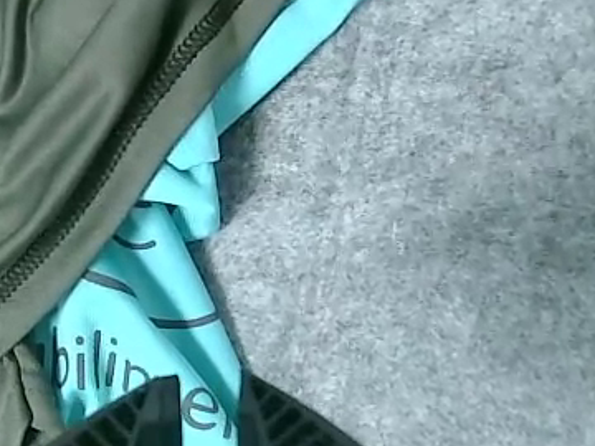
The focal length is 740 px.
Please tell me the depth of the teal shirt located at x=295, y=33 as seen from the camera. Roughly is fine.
Maybe 9 inches.

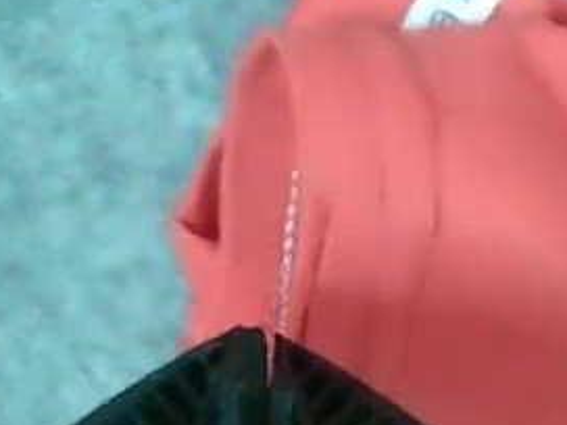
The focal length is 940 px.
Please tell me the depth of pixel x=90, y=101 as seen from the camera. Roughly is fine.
Maybe 6 inches.

